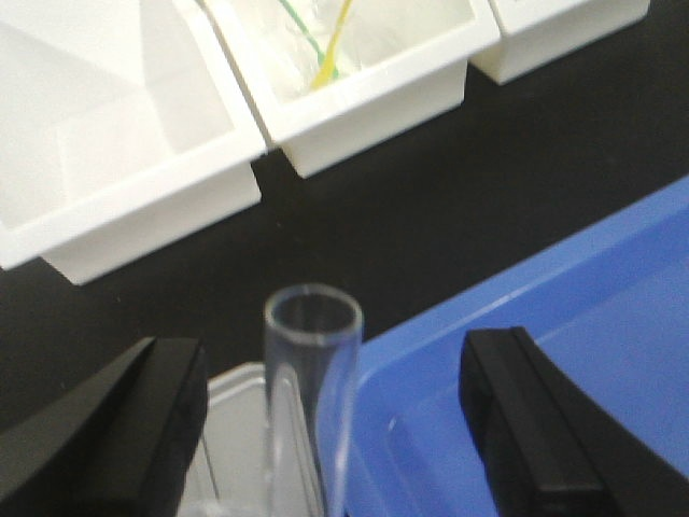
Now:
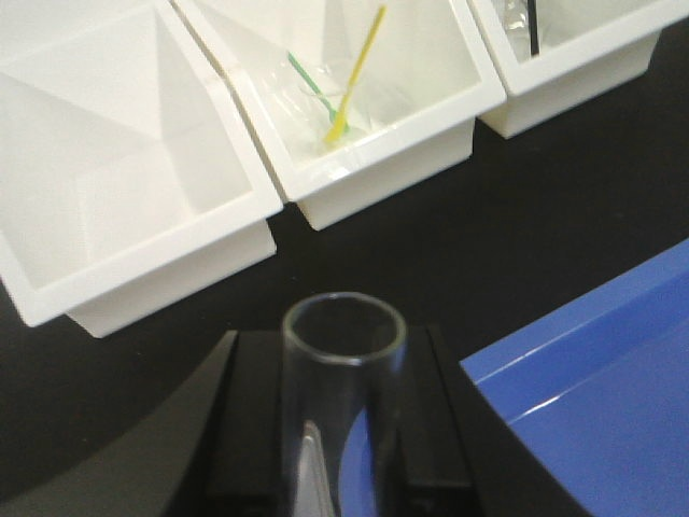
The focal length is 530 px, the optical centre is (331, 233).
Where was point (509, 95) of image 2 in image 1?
[504, 34]
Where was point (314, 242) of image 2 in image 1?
[301, 190]
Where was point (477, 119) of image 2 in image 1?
[470, 62]
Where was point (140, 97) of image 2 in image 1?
[119, 39]
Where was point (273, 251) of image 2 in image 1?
[258, 199]
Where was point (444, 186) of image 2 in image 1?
[434, 133]
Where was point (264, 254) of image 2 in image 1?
[248, 202]
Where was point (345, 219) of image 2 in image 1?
[332, 166]
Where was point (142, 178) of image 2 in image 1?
[123, 124]
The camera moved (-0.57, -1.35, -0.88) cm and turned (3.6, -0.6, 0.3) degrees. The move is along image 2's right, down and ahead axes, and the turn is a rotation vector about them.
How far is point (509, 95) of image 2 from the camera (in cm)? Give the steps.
Same point in image 1: (504, 34)
Lens distortion: small
Without the rotation = (504, 34) rotated by (-3.6, 0.6, -0.3) degrees = (505, 70)
Parallax in y = 70 − 95 = -25 px
Pixels from centre = 70 − 233 = -163 px
Depth = (focal length × move down − pixels from centre × move ahead) / parallax = (530 × (-1.35) − (-163) × (-0.88)) / (-25) = (-715.5 − 143.44) / (-25) = -858.94 / (-25) = 34.4 cm
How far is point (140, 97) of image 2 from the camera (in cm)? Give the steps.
Same point in image 1: (119, 39)
Lens distortion: small
Without the rotation = (119, 39) rotated by (-3.6, 0.6, -0.3) degrees = (129, 78)
Parallax in y = 78 − 97 = -19 px
Pixels from centre = 78 − 233 = -155 px
Depth = (focal length × move down − pixels from centre × move ahead) / parallax = (530 × (-1.35) − (-155) × (-0.88)) / (-19) = (-715.5 − 136.4) / (-19) = -851.9 / (-19) = 44.8 cm
